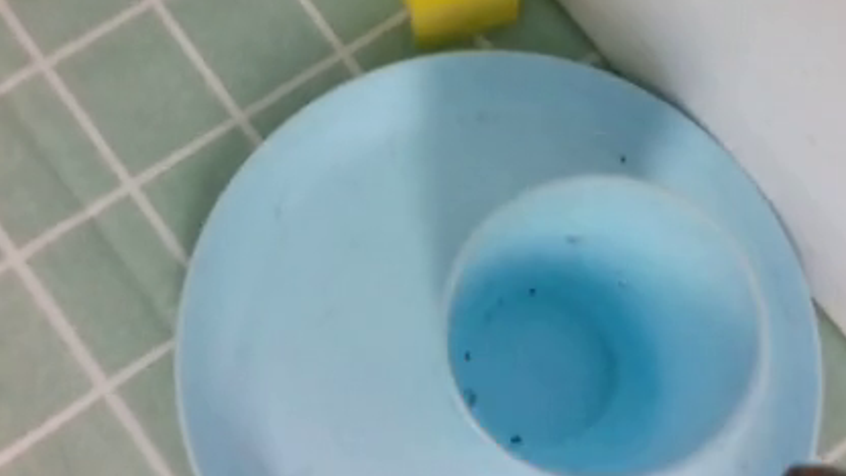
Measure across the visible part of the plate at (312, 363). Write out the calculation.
Actual size ≈ 19.9 cm
Edge pixels: (175, 369), (820, 369)
Size in the image = 820 - 175 = 645 px
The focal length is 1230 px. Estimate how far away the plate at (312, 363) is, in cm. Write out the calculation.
Depth = focal length · actual size / size in the image = 1230 · 19.9 / 645 = 37.9 cm
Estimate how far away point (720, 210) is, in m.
0.40
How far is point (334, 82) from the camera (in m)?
0.41
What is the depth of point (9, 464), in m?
0.37
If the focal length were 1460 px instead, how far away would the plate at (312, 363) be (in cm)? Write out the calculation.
Depth = focal length · actual size / size in the image = 1460 · 19.9 / 645 = 45.0 cm
